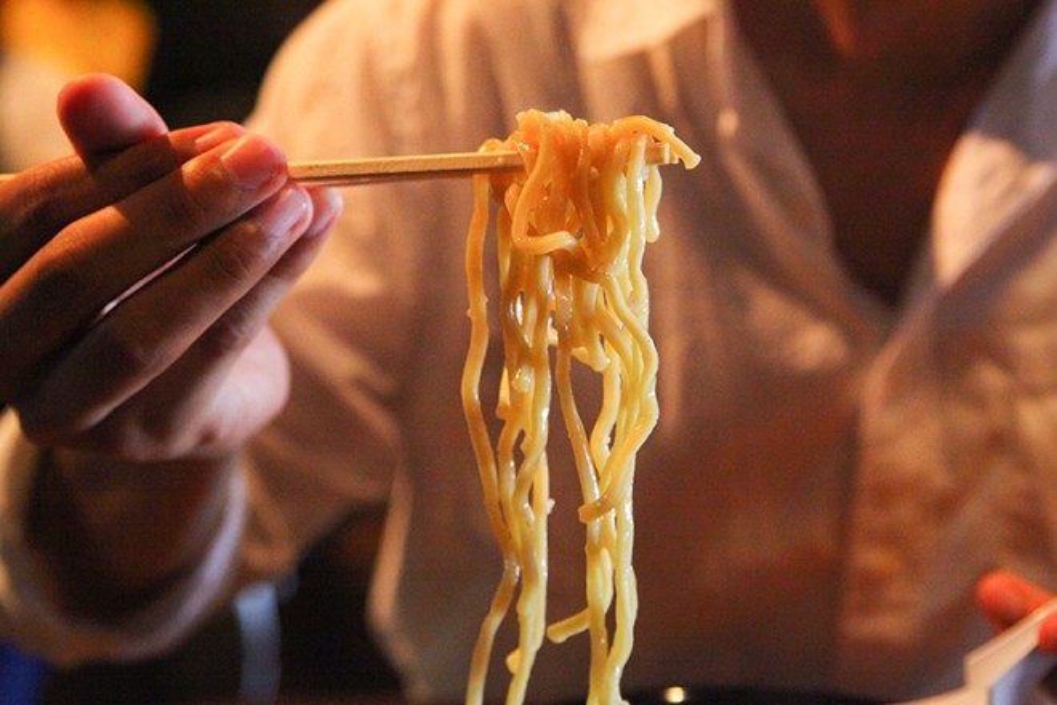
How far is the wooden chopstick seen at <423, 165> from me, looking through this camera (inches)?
19.0 in
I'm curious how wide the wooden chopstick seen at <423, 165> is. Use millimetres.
6 mm
